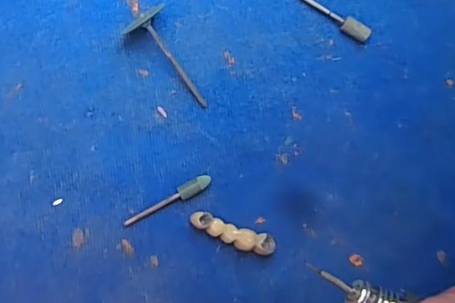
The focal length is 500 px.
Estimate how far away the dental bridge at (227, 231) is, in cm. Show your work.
Endpoints: (189, 219), (275, 249)
Physical size ≈ 3.9 cm
Size in the image = √((275 - 189)² + (249 - 219)²) = 91 px
Distance from the camera = focal length · physical size / size in the image = 500 · 3.9 / 91 = 21.4 cm
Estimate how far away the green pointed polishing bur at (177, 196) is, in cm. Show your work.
Endpoints: (126, 227), (210, 176)
Physical size ≈ 4.2 cm
Size in the image = √((210 - 126)² + (227 - 176)²) = 98 px
Distance from the camera = focal length · physical size / size in the image = 500 · 4.2 / 98 = 21.4 cm
